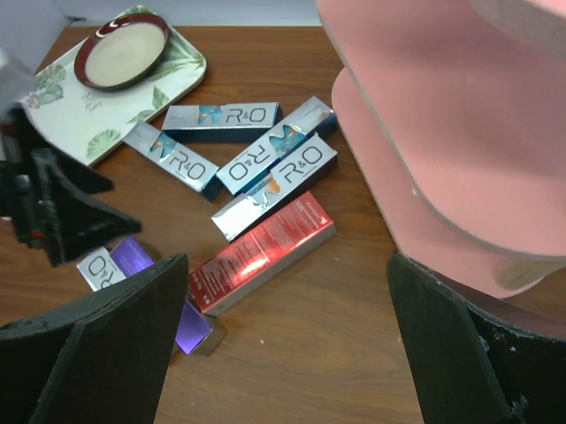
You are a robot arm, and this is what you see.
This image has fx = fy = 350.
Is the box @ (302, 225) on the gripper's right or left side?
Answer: I'd say right.
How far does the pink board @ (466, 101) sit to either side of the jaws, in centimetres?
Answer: Close to 14.4 centimetres right.
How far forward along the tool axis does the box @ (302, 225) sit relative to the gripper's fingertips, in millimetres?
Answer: About 189 millimetres.
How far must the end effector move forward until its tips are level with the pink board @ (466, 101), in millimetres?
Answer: It's 170 millimetres.
